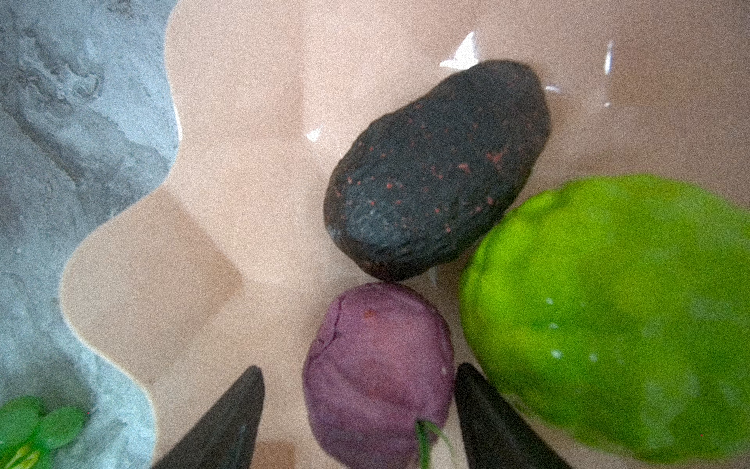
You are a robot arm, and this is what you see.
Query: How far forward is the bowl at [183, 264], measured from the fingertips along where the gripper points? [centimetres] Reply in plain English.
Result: Approximately 2.7 cm.
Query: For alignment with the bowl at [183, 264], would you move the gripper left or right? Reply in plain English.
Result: The bowl at [183, 264]? left.
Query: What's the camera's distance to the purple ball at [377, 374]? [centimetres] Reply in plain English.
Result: Its depth is about 7.5 cm.
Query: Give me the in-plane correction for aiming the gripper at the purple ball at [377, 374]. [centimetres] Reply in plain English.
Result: Move 0.7 cm to the right and 1.9 cm up.
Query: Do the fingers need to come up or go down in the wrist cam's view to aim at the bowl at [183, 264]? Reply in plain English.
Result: In the picture, up.
